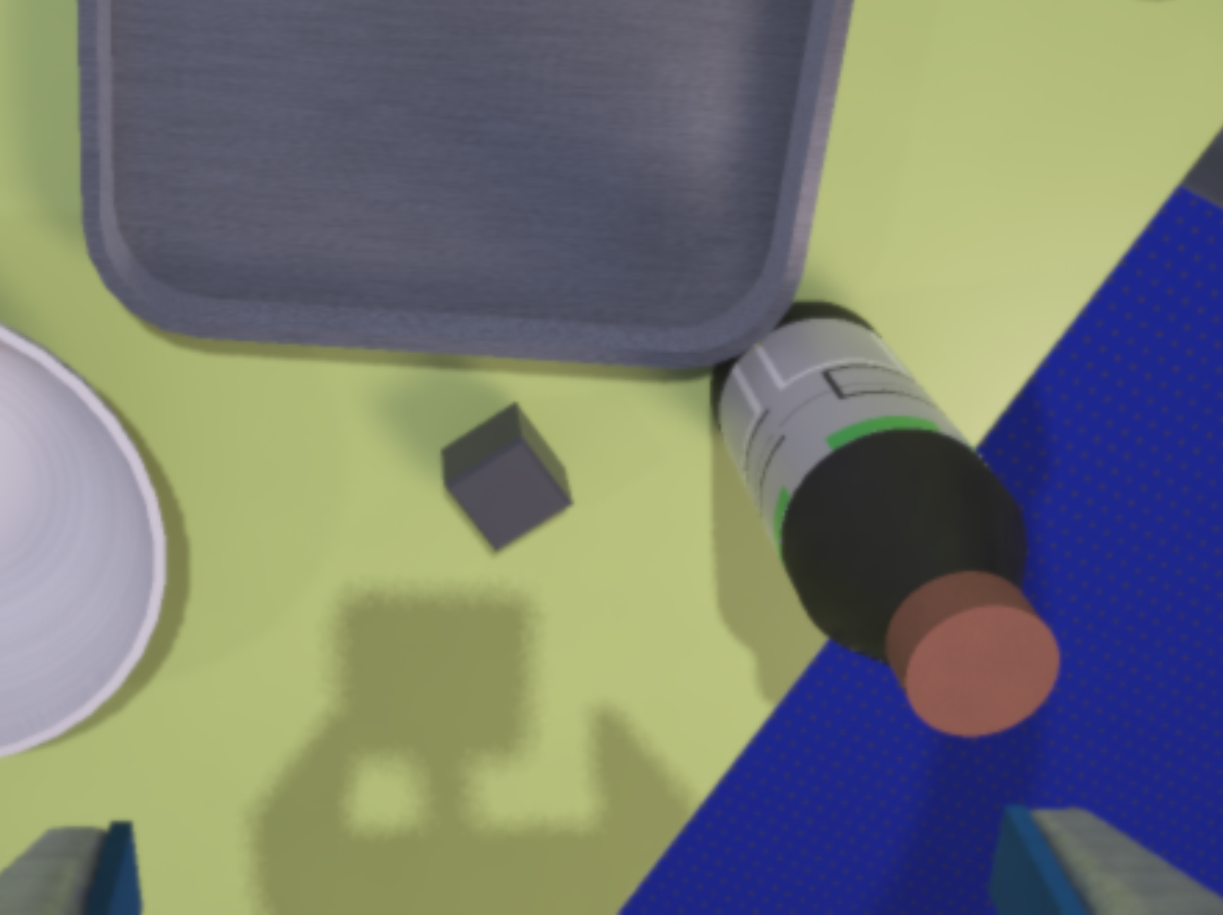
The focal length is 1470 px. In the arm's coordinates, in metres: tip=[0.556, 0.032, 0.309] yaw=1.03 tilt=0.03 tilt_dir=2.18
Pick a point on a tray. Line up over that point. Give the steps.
Tray: at (461, 126)
Spot straight below the gripper: (450, 73)
Offset right in the picture: about 0.003 m
Offset up in the picture: about -0.013 m
Picture right, in the arm's axes = (cos(yaw), sin(yaw)) = (cos(1.03), sin(1.03)) = (0.515, 0.857)
Picture up, in the arm's axes = (-sin(yaw), cos(yaw)) = (-0.857, 0.515)
Move = offset right * picture right + offset up * picture up = 0.003 * (0.515, 0.857) + (-0.013) * (-0.857, 0.515) = (0.013, -0.004) m
New position = tip + move = (0.556, 0.032) + (0.013, -0.004) = (0.569, 0.028) m
Distance to move = sqrt(0.013^2 + (-0.004)^2) = 0.014 m
Lined up before moving (within 0.02 m)? 0.014 < 0.02, so yes
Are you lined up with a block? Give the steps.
Block: at (506, 478)
Spot straight below the gripper: (450, 73)
Offset right in the picture: about 0.014 m
Offset up in the picture: about -0.105 m
Picture right, in the arm's axes = (cos(yaw), sin(yaw)) = (cos(1.03), sin(1.03)) = (0.515, 0.857)
Picture up, in the arm's axes = (-sin(yaw), cos(yaw)) = (-0.857, 0.515)
Move = offset right * picture right + offset up * picture up = 0.014 * (0.515, 0.857) + (-0.105) * (-0.857, 0.515) = (0.097, -0.042) m
New position = tip + move = (0.556, 0.032) + (0.097, -0.042) = (0.653, -0.010) m
Distance to move = sqrt(0.097^2 + (-0.042)^2) = 0.106 m
Lined up (within 0.02 m)? 0.106 >= 0.02, so no
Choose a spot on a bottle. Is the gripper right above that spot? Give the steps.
Bottle: at (886, 517)
Spot straight below the gripper: (450, 73)
Offset right in the picture: about 0.088 m
Offset up in the picture: about -0.072 m
Picture right, in the arm's axes = (cos(yaw), sin(yaw)) = (cos(1.03), sin(1.03)) = (0.515, 0.857)
Picture up, in the arm's axes = (-sin(yaw), cos(yaw)) = (-0.857, 0.515)
Move = offset right * picture right + offset up * picture up = 0.088 * (0.515, 0.857) + (-0.072) * (-0.857, 0.515) = (0.107, 0.038) m
New position = tip + move = (0.556, 0.032) + (0.107, 0.038) = (0.663, 0.070) m
Distance to move = sqrt(0.107^2 + 0.038^2) = 0.114 m
Lined up (within 0.02 m)? 0.114 >= 0.02, so no
